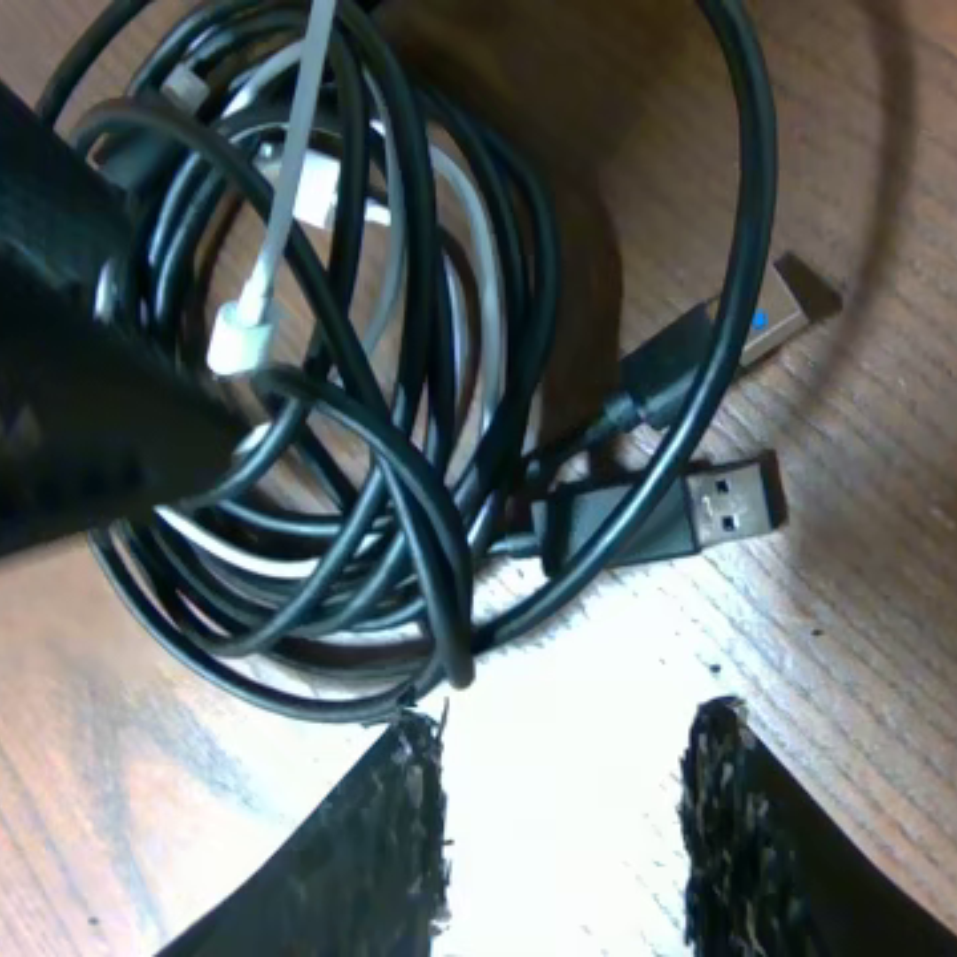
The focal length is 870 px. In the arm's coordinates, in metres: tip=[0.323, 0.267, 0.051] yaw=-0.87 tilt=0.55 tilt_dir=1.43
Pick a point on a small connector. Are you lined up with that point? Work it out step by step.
Small connector: at (719, 509)
Where the gripper would land: (678, 668)
Gap right in the image ≈ 0.007 m
Gap up in the image ≈ 0.028 m
Image right, in the arm's axes = (cos(yaw), sin(yaw)) = (cos(-0.87), sin(-0.87)) = (0.645, -0.764)
Image up, in the arm's axes = (-sin(yaw), cos(yaw)) = (0.764, 0.645)
Move = gap right × image right + gap up × image up = 0.007 × (0.645, -0.764) + 0.028 × (0.764, 0.645) = (0.026, 0.013) m
Goal = tip + move = (0.323, 0.267) + (0.026, 0.013) = (0.349, 0.280) m
Distance to move = √(0.026² + 0.013²) = 0.029 m
Lined up (within 0.02 m)? 0.029 ≥ 0.02, so no
